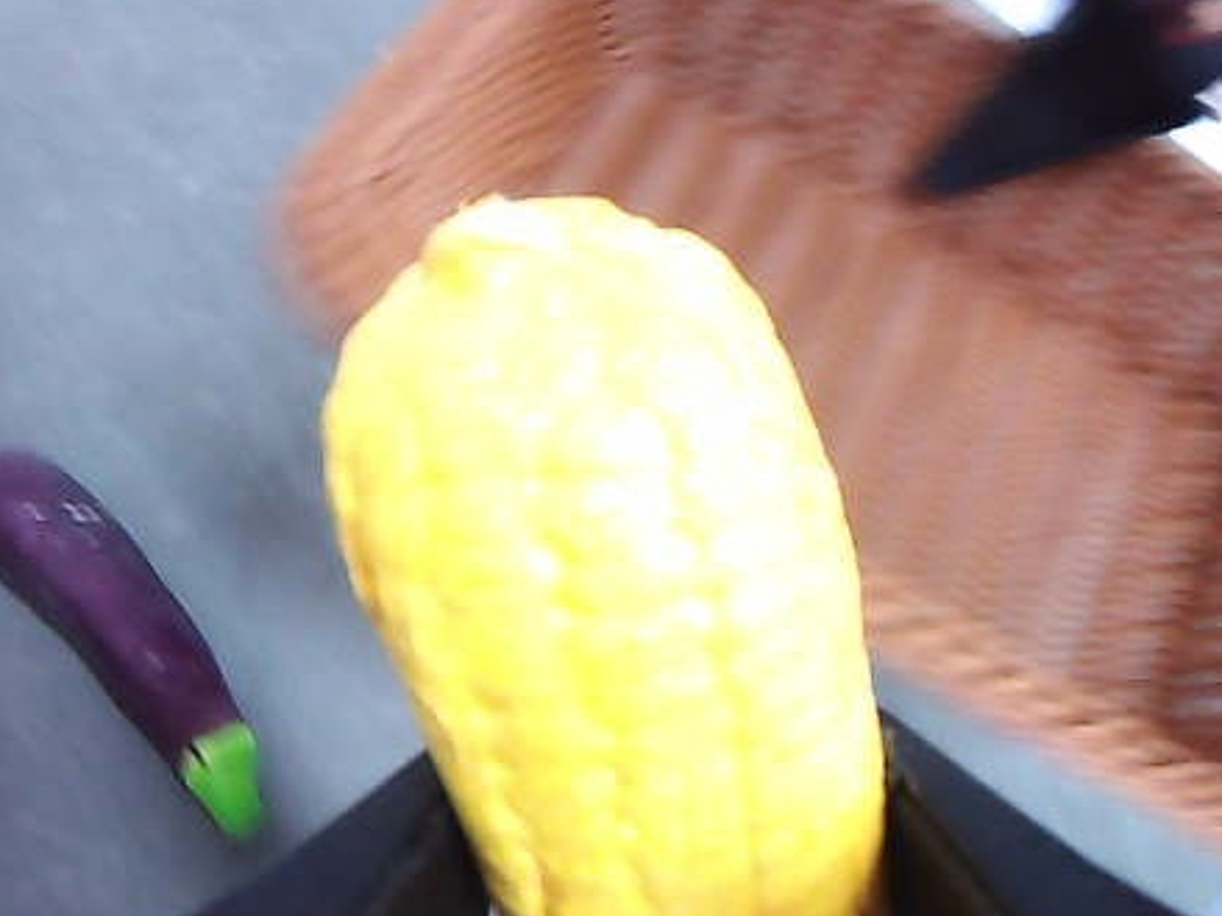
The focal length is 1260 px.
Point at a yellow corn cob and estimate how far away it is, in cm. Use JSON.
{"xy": [619, 664], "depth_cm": 8.7}
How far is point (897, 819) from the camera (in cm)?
10.1
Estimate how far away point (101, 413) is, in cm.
50.8
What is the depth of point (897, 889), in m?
0.104
